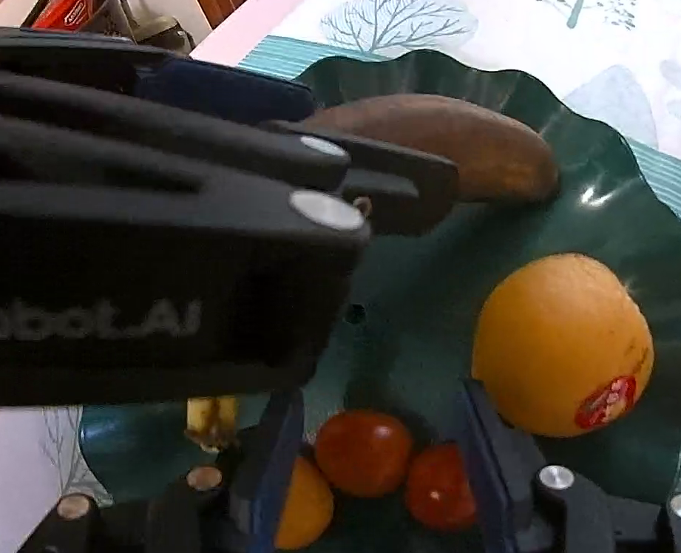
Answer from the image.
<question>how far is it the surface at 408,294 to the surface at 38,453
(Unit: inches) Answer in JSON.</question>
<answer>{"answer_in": 8.0}</answer>
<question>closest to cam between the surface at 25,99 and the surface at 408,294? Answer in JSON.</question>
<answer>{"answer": "surface at 25,99"}</answer>
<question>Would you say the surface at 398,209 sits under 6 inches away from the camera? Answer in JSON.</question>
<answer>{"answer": true}</answer>
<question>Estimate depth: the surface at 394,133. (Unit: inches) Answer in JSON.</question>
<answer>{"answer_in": 4.6}</answer>
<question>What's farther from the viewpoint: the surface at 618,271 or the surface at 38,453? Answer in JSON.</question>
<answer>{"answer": "surface at 38,453"}</answer>
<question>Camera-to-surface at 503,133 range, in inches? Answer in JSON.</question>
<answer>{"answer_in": 5.2}</answer>
